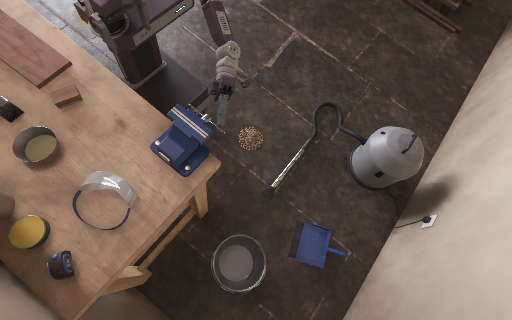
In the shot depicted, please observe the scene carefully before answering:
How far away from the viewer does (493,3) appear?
2.939 meters

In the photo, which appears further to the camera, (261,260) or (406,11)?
(406,11)

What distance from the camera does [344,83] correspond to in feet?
7.486

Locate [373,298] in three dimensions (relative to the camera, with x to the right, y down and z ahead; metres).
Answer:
(0.647, 0.762, 1.540)

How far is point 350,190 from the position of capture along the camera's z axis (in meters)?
1.959

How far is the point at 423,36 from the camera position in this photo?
2610mm

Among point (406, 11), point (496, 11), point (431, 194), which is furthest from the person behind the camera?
point (496, 11)

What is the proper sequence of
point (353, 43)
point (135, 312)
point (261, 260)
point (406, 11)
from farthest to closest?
point (406, 11)
point (353, 43)
point (261, 260)
point (135, 312)

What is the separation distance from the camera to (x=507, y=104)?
68.62 inches

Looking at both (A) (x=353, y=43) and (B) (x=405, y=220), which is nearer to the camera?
(B) (x=405, y=220)

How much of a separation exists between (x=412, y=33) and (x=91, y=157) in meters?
2.864

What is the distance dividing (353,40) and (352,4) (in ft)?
1.436

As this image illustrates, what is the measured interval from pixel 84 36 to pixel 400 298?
2.635m

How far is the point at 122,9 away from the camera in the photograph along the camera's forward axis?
0.678 meters

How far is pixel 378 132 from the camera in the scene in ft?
5.654

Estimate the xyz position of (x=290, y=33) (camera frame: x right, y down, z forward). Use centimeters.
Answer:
(29.4, -107.9, 238.5)

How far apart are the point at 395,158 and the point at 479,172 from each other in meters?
0.421

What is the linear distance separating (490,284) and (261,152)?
4.419 ft

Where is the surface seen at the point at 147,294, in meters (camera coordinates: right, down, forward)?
(-0.605, 0.750, 1.561)

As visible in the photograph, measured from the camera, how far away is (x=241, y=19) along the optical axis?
7.745ft

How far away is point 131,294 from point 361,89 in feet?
6.998

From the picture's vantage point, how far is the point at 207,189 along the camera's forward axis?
1815mm

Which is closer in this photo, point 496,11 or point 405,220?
point 405,220
